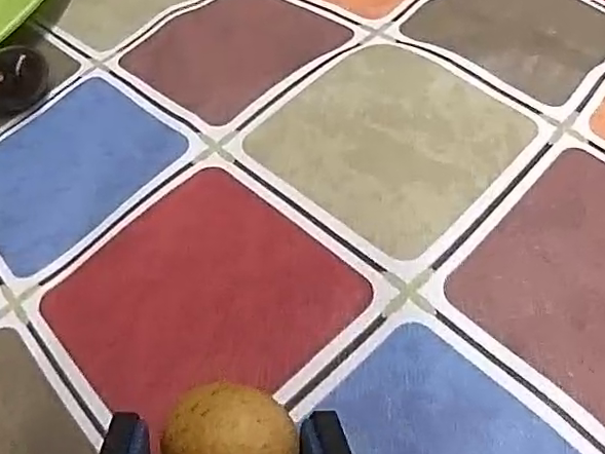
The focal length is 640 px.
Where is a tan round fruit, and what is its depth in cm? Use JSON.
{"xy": [230, 448], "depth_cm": 11.0}
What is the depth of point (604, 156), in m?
0.153
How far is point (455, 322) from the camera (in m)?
0.136
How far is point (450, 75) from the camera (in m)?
0.185
